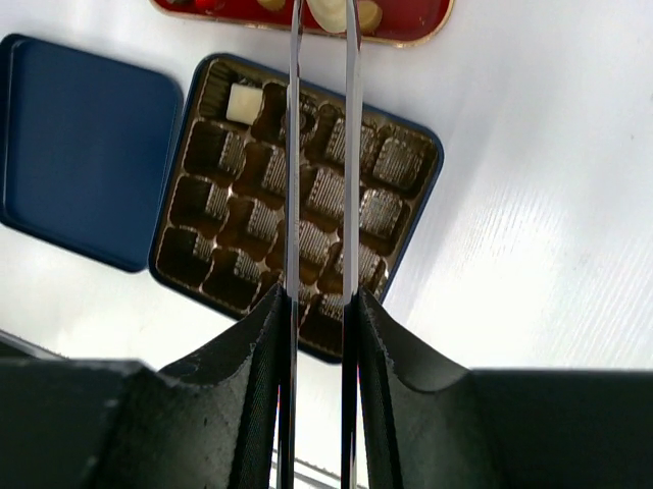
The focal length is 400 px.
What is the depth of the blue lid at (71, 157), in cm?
39.6
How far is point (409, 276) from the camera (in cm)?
33.0
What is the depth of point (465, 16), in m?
0.284
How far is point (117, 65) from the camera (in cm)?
34.9
